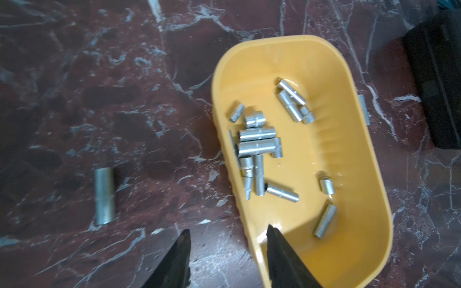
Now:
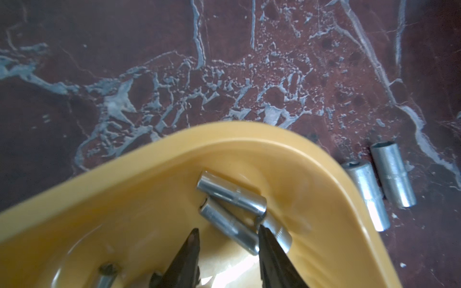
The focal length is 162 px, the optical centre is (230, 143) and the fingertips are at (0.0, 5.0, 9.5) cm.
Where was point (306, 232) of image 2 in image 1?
[326, 107]
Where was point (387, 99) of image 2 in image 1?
[360, 79]
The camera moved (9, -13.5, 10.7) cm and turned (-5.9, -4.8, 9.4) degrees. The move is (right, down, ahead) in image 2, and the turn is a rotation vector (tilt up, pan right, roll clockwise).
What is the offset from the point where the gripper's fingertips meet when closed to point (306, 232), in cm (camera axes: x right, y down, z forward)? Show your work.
Match in image 1: (326, 107)
Lens distortion: small
Without the rotation = (326, 107) rotated by (5.9, 4.8, -9.4) degrees = (340, 69)
Parallax in y = 69 - 232 = -163 px
Pixels from centre = 69 - 143 = -74 px
Depth = (focal length * move down - pixels from centre * move ahead) / parallax = (162 * (-13.5) - (-74) * 10.7) / (-163) = (-2187 - (-791.8)) / (-163) = -1395.2 / (-163) = 8.6 cm
Right of the camera: about 4.1 cm
Down from the camera: about 4.5 cm
Offset = (right, down, depth) - fingertips = (4.1, 4.5, 8.6) - (0.0, 5.0, 9.5) = (4.1, -0.5, -0.9) cm
Between the fingers? maybe
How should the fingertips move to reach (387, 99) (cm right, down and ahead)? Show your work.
Match in image 1: (360, 79)
Lens distortion: small
Without the rotation = (360, 79) rotated by (5.9, 4.8, -9.4) degrees = (377, 28)
Parallax in y = 28 - 99 = -71 px
Pixels from centre = 28 - 143 = -115 px
Depth = (focal length * move down - pixels from centre * move ahead) / parallax = (162 * (-13.5) - (-115) * 10.7) / (-71) = (-2187 - (-1230.5)) / (-71) = -956.5 / (-71) = 13.5 cm
Right of the camera: about 13.2 cm
Down from the camera: about -3.4 cm
Offset = (right, down, depth) - fingertips = (13.2, -3.4, 13.5) - (0.0, 5.0, 9.5) = (13.2, -8.4, 4.0) cm
Between the fingers? no
